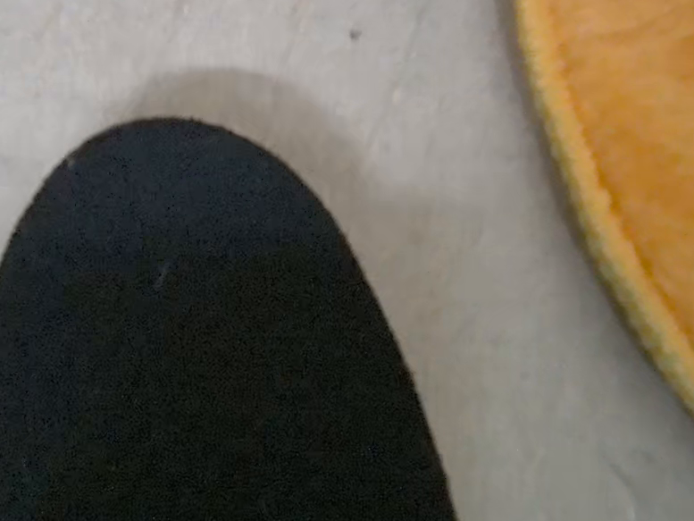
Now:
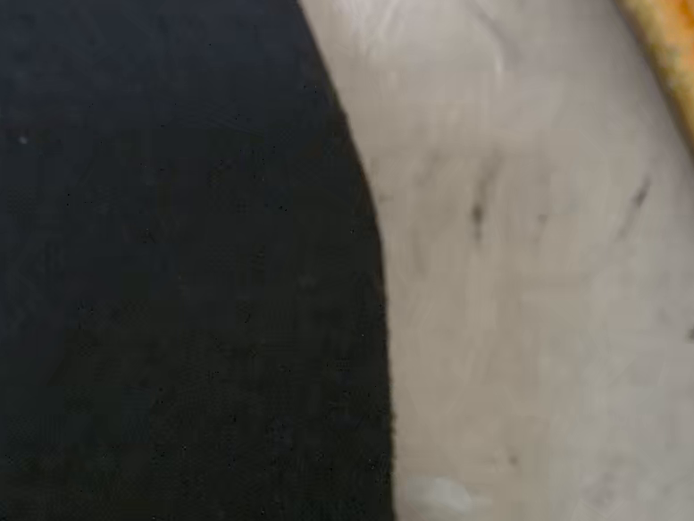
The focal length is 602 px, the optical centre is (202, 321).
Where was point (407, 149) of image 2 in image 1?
out of view
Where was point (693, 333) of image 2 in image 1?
out of view
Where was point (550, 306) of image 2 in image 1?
out of view
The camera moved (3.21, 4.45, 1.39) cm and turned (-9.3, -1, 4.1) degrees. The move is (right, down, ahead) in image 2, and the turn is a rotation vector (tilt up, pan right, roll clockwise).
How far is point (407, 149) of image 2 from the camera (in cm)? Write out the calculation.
In image 1: out of view, so can't triangulate
Depth by eye ≈ 9.2 cm
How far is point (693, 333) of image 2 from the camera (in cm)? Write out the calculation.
In image 1: out of view, so can't triangulate
Depth by eye ≈ 9.5 cm
